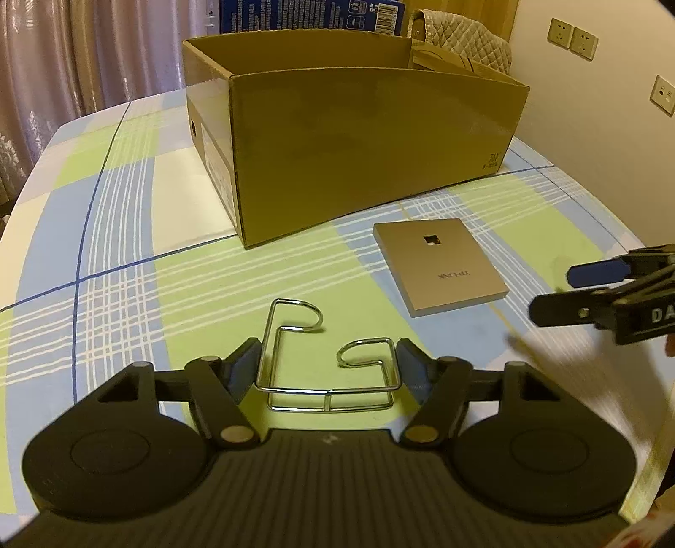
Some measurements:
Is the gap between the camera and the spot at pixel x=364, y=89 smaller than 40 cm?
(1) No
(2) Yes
2

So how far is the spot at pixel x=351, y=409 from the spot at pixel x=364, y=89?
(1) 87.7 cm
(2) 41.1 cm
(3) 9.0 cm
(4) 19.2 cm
4

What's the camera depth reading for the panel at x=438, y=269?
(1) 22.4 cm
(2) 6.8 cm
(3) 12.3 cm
1

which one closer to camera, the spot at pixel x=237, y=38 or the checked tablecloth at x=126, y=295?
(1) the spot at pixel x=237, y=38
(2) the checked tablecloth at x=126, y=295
2

